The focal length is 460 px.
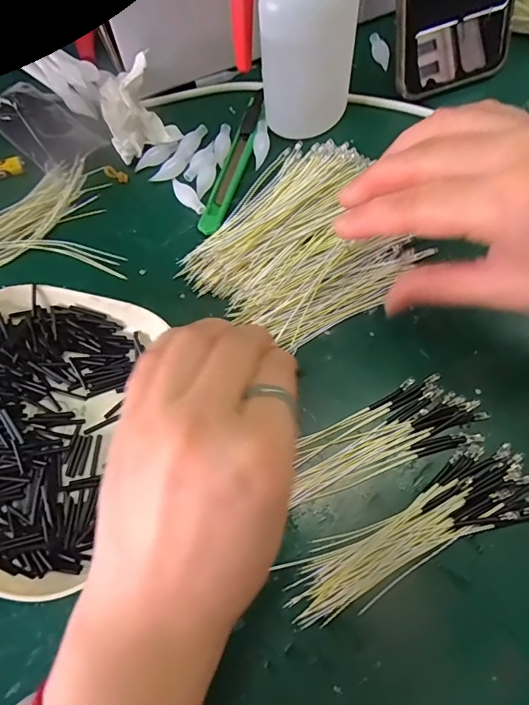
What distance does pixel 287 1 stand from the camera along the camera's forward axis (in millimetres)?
234

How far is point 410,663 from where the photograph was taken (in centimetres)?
19.0

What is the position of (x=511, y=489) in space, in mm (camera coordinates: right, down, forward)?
(112, 62, 209)

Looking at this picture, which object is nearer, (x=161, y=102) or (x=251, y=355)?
(x=251, y=355)

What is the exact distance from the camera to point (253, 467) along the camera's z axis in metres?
0.132

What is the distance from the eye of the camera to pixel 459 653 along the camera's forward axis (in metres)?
0.190

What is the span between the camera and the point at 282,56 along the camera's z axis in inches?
10.07

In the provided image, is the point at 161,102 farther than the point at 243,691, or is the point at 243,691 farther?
the point at 161,102

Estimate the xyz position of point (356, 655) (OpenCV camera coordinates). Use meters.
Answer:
(0.039, 0.128, 0.194)

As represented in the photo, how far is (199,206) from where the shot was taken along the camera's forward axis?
28.3 cm

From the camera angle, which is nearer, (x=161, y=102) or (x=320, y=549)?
(x=320, y=549)

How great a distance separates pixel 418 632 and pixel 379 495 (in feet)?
0.185

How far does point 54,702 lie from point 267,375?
0.120 meters

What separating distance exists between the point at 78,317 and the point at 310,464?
0.481ft

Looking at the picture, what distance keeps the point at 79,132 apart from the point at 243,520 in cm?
28.6

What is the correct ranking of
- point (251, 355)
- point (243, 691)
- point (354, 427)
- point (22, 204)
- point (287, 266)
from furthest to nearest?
point (22, 204) > point (287, 266) > point (354, 427) > point (243, 691) > point (251, 355)

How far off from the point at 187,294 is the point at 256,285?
0.139 feet

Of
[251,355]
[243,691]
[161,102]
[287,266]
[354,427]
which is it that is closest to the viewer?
[251,355]

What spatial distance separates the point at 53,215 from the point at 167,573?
0.765 ft

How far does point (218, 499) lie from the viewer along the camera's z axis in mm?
134

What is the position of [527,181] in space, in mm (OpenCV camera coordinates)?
(84, -55, 148)

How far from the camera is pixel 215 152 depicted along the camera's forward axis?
29.8 centimetres

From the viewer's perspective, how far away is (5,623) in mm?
204
